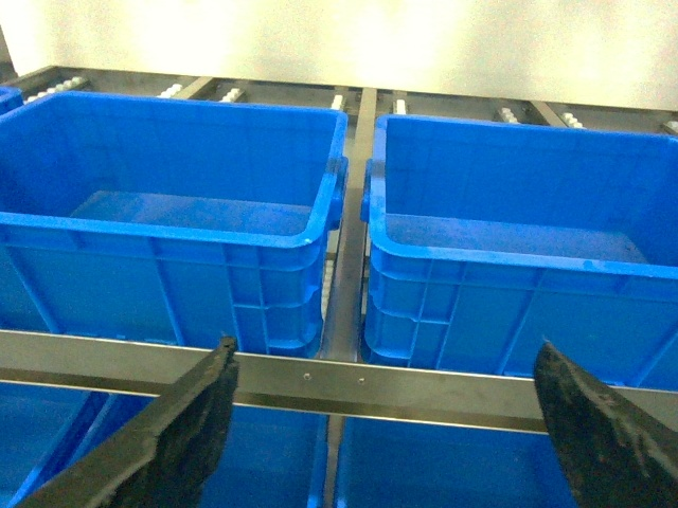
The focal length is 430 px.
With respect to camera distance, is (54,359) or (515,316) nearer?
(515,316)

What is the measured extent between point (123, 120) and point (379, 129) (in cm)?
37.2

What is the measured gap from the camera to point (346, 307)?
1.616 feet

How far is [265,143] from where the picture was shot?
616mm

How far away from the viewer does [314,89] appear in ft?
3.869

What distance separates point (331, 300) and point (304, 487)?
527 millimetres

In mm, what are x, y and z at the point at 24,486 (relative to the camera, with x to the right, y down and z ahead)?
(-516, 362, 695)

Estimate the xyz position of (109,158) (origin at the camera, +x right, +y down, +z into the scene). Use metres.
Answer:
(-0.359, -0.163, 0.655)

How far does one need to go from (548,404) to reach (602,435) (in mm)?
18

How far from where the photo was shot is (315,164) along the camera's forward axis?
629 mm

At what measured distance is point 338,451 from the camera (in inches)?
30.17

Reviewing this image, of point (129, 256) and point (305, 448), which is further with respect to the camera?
point (305, 448)

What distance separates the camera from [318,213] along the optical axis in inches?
14.80

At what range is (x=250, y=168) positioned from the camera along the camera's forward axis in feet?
2.112

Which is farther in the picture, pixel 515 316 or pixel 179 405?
pixel 515 316

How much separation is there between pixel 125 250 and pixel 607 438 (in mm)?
372

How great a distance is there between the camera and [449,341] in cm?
40.3

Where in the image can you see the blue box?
(171, 222)
